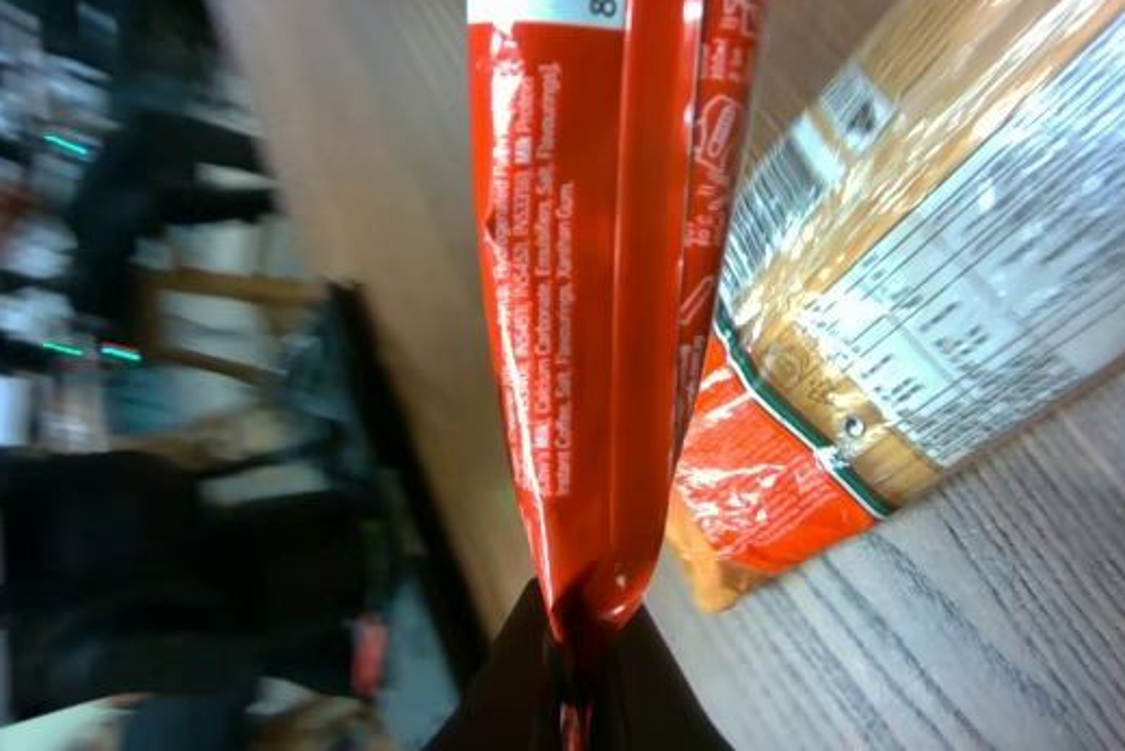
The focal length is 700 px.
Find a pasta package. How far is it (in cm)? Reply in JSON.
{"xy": [1013, 206], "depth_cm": 12.4}
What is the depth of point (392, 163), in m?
0.38
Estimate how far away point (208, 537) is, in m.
0.26
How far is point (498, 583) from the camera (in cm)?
30.8
